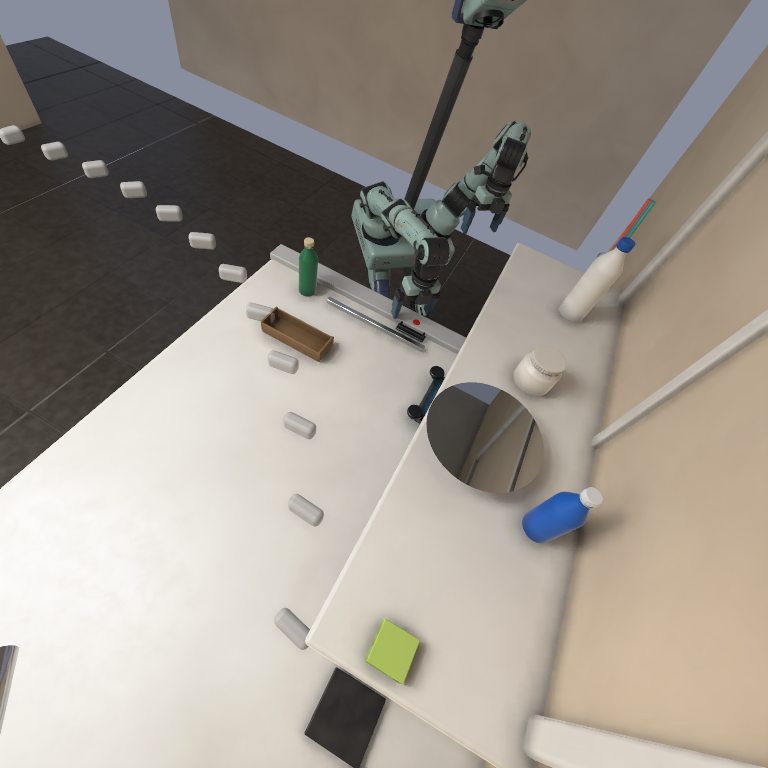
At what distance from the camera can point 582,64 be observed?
2.460 meters

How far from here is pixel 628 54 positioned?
2.340m

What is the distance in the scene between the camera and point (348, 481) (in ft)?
2.976

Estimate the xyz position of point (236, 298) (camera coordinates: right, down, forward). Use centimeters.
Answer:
(-41.6, -24.1, 114.2)

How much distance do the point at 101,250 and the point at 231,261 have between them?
2.328 ft

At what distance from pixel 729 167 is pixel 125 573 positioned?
157.9 centimetres

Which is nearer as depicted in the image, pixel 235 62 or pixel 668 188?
pixel 668 188

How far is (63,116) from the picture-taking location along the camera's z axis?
2.982 metres

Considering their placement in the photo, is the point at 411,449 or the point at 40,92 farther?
the point at 40,92

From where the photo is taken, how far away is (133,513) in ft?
2.597

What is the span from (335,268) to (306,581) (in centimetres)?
215.5

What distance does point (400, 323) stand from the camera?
3.873ft

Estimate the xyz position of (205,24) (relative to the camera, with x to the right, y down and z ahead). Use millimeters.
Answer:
(-1470, -2960, 3338)

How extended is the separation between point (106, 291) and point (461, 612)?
2386 mm

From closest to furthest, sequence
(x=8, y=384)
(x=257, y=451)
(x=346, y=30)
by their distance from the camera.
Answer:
(x=257, y=451)
(x=8, y=384)
(x=346, y=30)

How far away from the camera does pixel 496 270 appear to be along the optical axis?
291.1 cm

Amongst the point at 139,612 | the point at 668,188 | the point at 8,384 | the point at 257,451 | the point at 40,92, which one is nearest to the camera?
the point at 139,612

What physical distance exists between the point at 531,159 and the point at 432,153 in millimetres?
1958

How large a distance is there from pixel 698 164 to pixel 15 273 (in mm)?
3024

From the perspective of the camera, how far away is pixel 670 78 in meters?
2.330

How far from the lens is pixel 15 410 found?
174.5 cm

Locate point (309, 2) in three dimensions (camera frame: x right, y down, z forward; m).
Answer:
(-0.531, -2.717, 2.888)

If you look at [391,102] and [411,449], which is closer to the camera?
[411,449]
